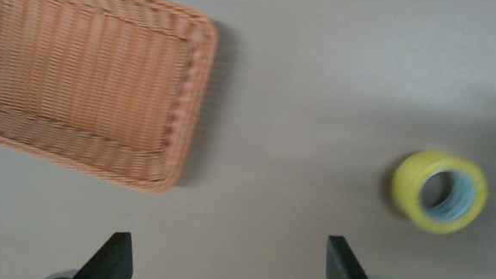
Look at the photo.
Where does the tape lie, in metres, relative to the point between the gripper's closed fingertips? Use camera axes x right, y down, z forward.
(0.300, 0.066, 0.314)
